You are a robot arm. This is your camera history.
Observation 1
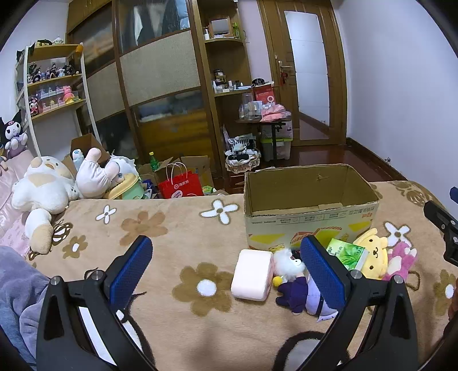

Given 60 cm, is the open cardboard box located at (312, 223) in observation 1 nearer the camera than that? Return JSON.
{"value": true}
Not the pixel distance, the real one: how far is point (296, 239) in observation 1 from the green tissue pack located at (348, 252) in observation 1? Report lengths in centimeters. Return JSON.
{"value_cm": 9.2}
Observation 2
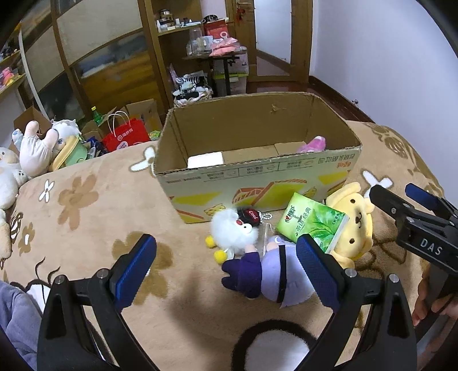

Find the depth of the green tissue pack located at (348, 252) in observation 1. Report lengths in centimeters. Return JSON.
{"value_cm": 20.3}
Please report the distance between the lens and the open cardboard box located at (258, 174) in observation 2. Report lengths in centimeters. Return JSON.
{"value_cm": 17.6}
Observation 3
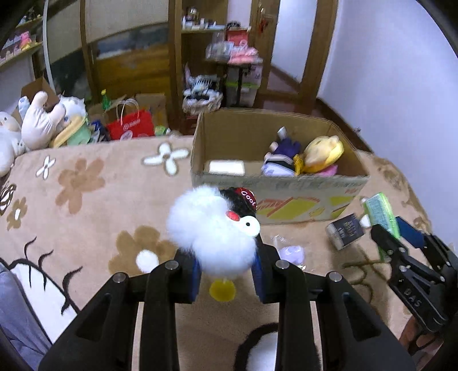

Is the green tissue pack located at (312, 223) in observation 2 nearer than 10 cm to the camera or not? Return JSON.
{"value": false}
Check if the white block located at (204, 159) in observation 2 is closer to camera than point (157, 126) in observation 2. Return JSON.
{"value": true}
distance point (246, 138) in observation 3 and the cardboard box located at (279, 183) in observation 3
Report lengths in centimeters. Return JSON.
{"value_cm": 14.6}
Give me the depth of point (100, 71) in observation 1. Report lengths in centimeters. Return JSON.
{"value_cm": 102.1}
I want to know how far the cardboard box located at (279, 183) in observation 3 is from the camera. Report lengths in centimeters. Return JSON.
{"value_cm": 18.3}
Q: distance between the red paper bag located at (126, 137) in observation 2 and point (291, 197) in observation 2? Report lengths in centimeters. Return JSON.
{"value_cm": 84.5}
